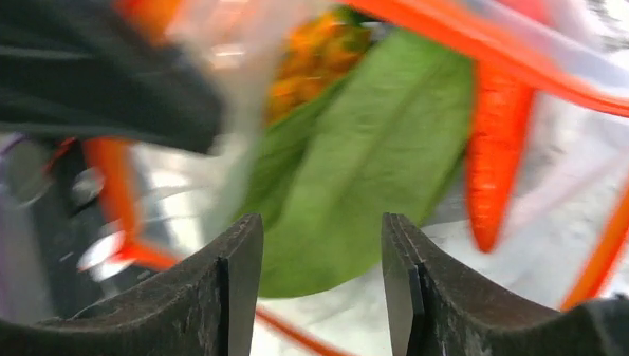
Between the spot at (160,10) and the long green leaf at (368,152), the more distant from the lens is the long green leaf at (368,152).
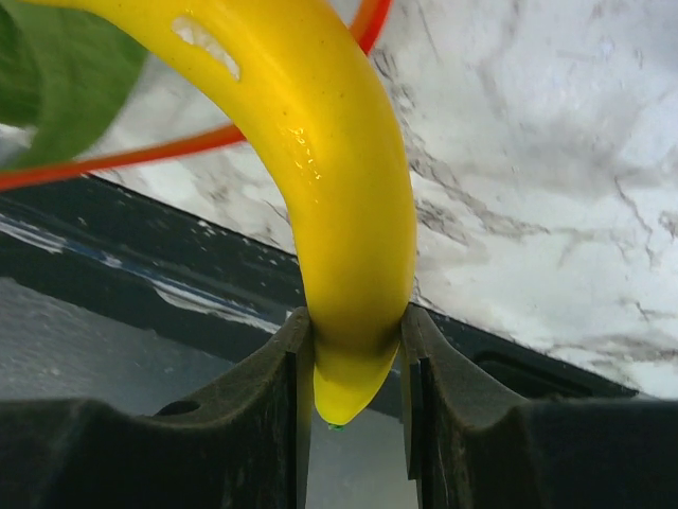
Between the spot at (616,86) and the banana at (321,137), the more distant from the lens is the spot at (616,86).
